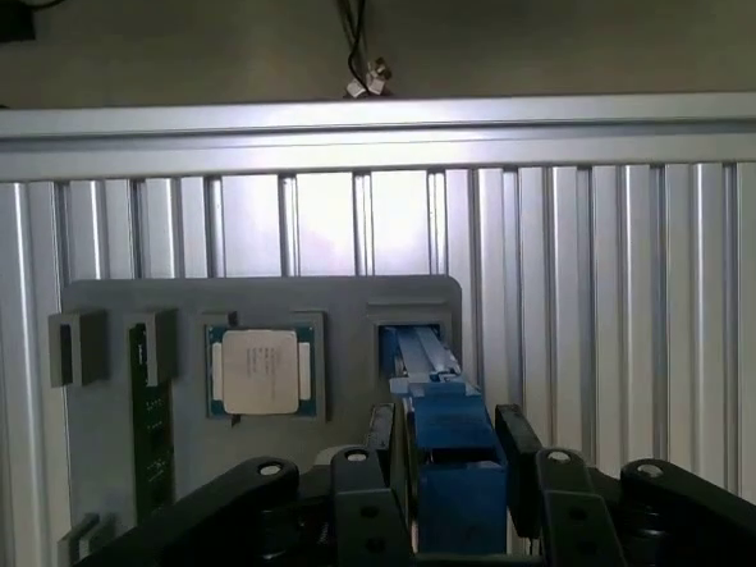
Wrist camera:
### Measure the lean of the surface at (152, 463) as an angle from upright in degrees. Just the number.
8

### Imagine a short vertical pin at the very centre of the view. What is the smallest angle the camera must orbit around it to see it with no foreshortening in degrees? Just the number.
86

